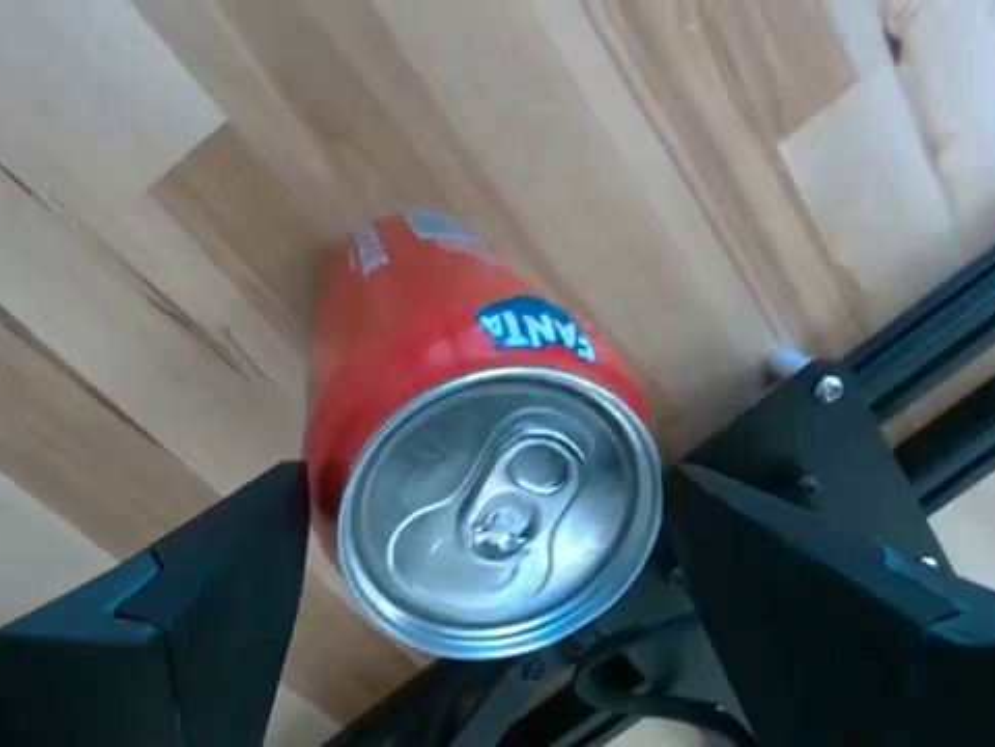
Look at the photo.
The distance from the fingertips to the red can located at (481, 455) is 9 millimetres.
